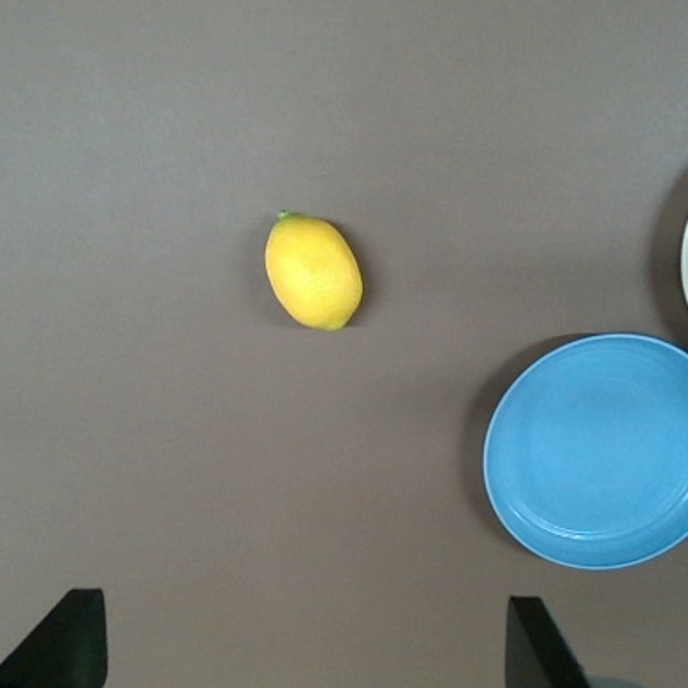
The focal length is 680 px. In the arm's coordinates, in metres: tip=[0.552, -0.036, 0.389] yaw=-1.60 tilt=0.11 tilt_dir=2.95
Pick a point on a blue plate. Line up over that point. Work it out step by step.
Blue plate: pixel (607, 449)
Going straight down, the gripper lands at: (346, 353)
Gap right in the picture ≈ 0.212 m
Gap up in the picture ≈ -0.082 m
Picture right, in the arm's axes = (cos(yaw), sin(yaw)) = (cos(-1.60), sin(-1.60)) = (-0.029, -1.000)
Picture up, in the arm's axes = (-sin(yaw), cos(yaw)) = (1.000, -0.029)
Move = gap right × picture right + gap up × picture up = 0.212 × (-0.029, -1.000) + (-0.082) × (1.000, -0.029) = (-0.088, -0.210) m
Goal = tip + move = (0.552, -0.036) + (-0.088, -0.210) = (0.464, -0.246) m
Distance to move = √((-0.088)² + (-0.210)²) = 0.228 m
Already lined up (within 0.02 m)? 0.228 ≥ 0.02, so no
